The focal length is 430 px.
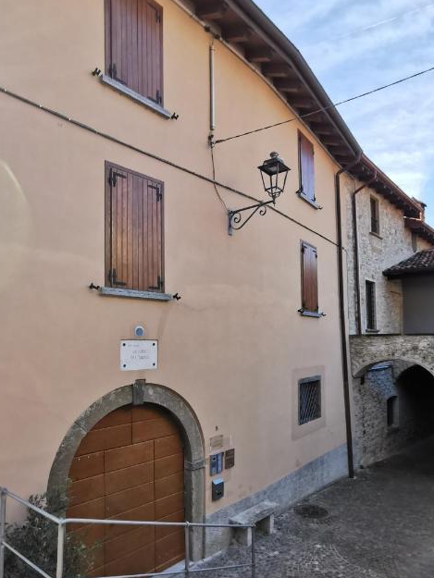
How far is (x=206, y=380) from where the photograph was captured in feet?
21.9

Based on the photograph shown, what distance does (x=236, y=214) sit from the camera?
25.1 ft

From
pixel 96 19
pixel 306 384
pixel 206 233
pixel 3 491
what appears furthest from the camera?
pixel 306 384

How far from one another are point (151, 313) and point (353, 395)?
8.18 meters

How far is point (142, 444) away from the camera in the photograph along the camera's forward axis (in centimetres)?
565

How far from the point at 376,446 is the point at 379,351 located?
3442mm

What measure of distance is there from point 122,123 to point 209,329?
3.14 metres

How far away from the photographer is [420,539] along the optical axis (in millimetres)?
7371

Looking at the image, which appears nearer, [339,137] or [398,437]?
[339,137]

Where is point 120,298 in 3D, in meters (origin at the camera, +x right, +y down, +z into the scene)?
(-1.21, 0.13, 5.41)

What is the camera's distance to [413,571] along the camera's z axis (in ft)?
20.3

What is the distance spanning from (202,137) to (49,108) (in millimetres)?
2722

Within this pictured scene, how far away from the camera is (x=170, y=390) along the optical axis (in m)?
6.01

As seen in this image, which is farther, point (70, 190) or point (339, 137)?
point (339, 137)

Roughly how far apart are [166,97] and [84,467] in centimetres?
517

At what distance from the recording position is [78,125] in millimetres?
5212

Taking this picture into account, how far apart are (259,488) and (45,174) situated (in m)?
6.24

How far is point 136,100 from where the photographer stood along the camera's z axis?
5.94 meters

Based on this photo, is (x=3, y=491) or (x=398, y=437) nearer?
(x=3, y=491)

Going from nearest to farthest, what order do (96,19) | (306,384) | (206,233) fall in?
(96,19) < (206,233) < (306,384)

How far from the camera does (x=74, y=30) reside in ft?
17.4

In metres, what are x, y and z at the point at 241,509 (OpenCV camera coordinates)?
(0.42, 3.83, 7.08)

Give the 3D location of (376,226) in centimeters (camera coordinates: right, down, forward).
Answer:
(520, -200, 1440)
